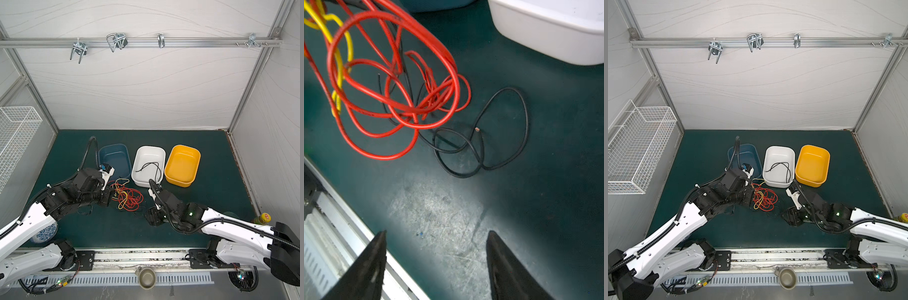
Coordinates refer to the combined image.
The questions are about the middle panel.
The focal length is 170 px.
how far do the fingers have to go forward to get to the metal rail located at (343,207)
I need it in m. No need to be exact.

Still 0.14 metres.

